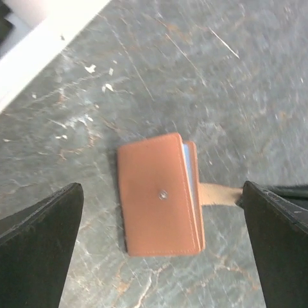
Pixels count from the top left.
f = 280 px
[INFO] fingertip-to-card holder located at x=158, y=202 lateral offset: Left 0.4 cm.
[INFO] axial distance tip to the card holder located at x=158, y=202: 4.1 cm.
